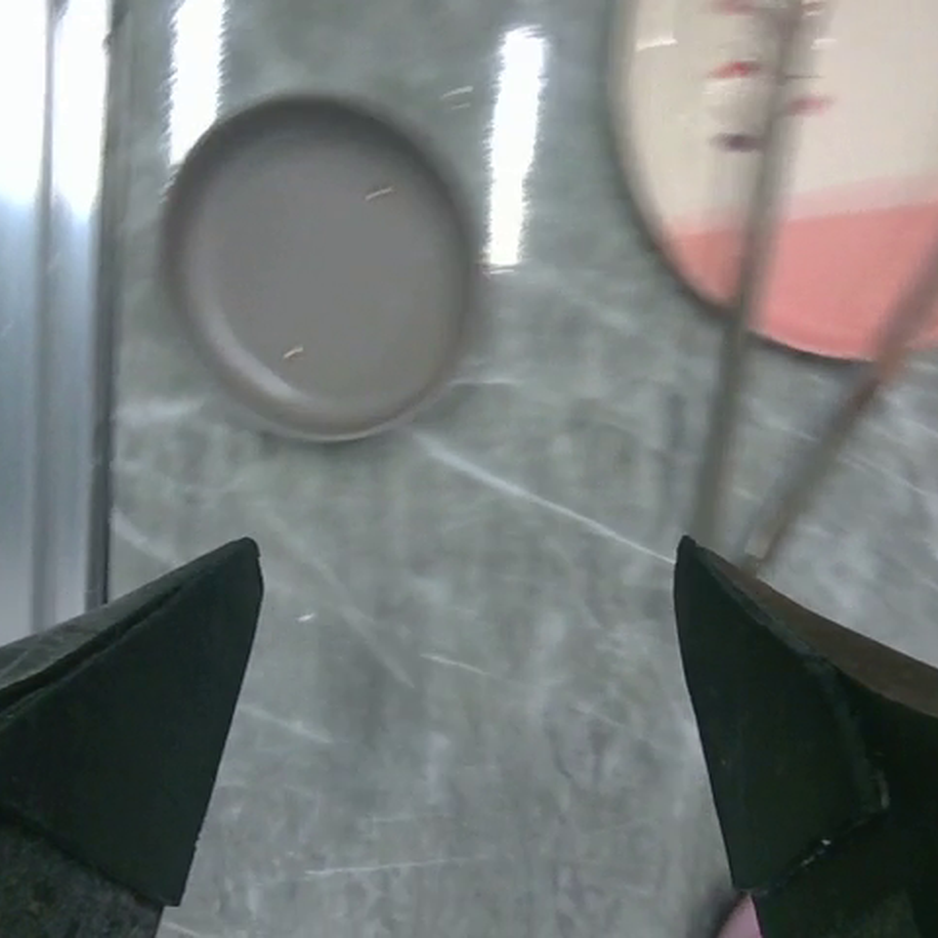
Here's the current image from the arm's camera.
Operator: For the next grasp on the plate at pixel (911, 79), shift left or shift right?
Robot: right
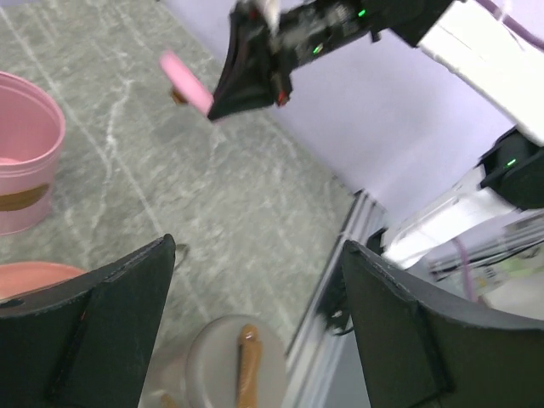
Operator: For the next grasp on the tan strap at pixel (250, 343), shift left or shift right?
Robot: left
